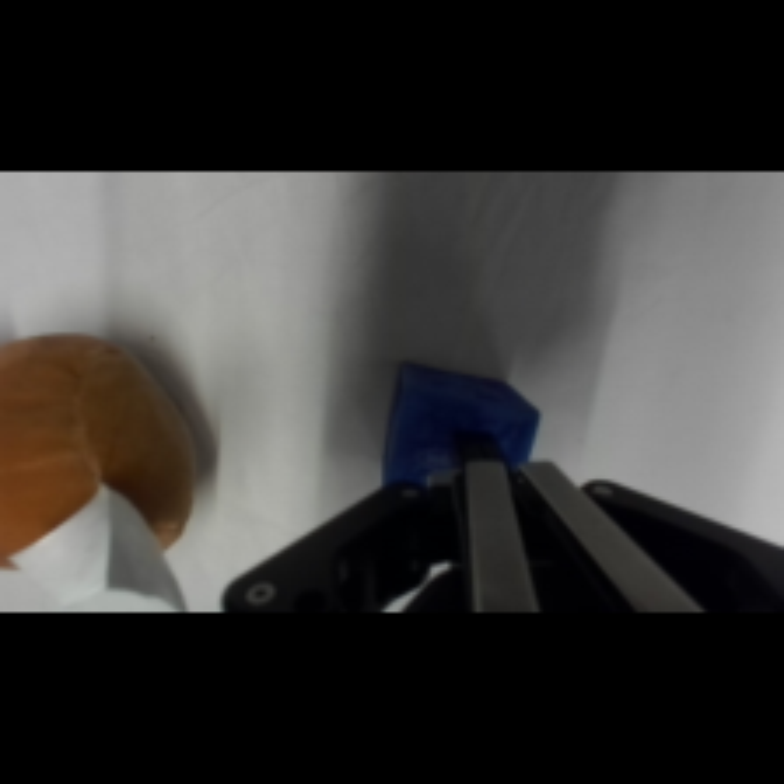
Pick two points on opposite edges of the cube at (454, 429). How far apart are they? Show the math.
True size ≈ 5.5 cm
Edge pixels: (389, 424), (532, 437)
Size in the image = √((532 - 389)² + (437 - 424)²) = 144 px
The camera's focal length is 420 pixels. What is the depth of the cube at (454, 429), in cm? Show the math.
Distance from the camera = focal length · true size / size in the image = 420 · 5.5 / 144 = 16.0 cm
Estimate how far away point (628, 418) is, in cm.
21.8
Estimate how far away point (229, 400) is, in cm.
21.3
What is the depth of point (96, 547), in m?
0.141
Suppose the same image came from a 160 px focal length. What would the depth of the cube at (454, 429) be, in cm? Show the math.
Distance from the camera = focal length · true size / size in the image = 160 · 5.5 / 144 = 6.1 cm
